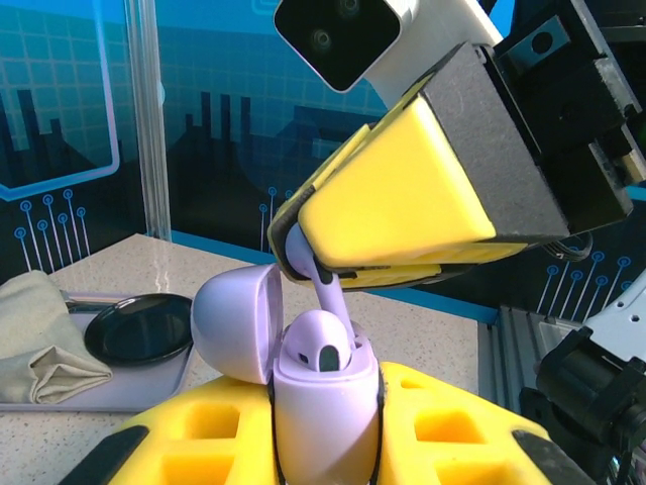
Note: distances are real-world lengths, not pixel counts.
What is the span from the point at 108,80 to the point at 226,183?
275 mm

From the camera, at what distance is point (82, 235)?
28.19 inches

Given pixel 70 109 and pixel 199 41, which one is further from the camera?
pixel 199 41

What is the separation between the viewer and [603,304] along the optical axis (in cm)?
63.7

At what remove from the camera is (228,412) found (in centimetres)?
7.0

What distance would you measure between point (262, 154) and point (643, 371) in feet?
2.090

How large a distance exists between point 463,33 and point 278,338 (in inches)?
4.94

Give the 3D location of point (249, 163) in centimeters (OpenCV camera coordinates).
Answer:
(-14.3, -15.4, 76.9)

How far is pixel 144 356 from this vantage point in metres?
0.487

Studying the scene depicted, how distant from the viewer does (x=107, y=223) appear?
2.508 ft

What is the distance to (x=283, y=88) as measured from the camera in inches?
27.37

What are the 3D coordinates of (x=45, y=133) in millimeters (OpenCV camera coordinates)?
(-440, -171, 617)

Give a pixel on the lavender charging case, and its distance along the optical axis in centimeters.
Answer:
(325, 404), 6.5 centimeters

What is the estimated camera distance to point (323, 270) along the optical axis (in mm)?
88

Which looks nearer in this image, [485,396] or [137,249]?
[485,396]

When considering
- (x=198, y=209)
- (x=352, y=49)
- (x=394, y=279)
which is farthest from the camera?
(x=198, y=209)

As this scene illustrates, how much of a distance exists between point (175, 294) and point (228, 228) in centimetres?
27.2

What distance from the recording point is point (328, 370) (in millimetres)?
68
